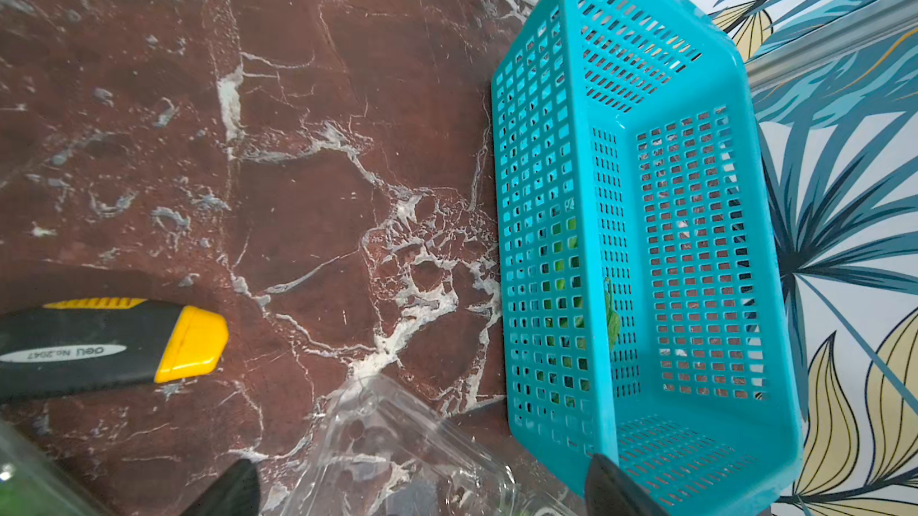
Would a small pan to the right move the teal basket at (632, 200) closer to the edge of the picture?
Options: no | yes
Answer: no
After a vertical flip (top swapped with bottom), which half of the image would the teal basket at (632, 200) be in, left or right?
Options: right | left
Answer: right
